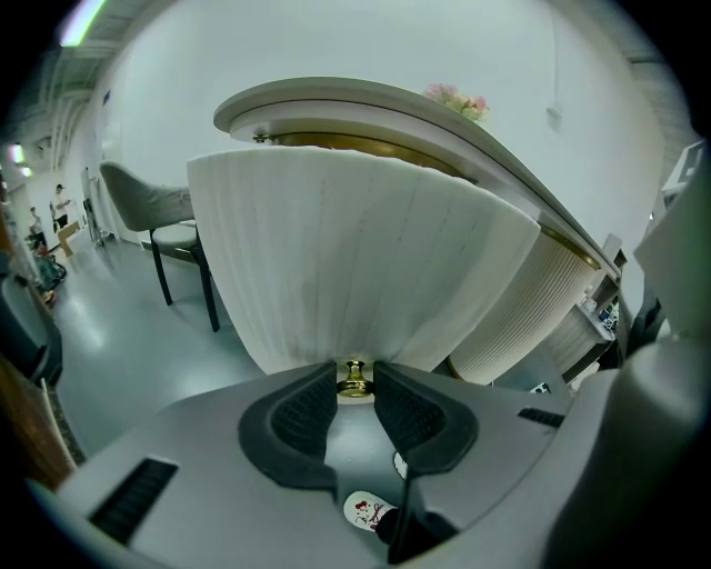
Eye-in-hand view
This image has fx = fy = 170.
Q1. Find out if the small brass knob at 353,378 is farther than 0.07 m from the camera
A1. Yep.

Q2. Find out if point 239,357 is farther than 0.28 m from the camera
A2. Yep.

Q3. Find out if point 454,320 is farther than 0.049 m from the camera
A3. Yep.

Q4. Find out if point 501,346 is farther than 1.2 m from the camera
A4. Nope.

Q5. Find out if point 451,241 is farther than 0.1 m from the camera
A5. Nope.

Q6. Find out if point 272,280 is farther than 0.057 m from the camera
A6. Yep.

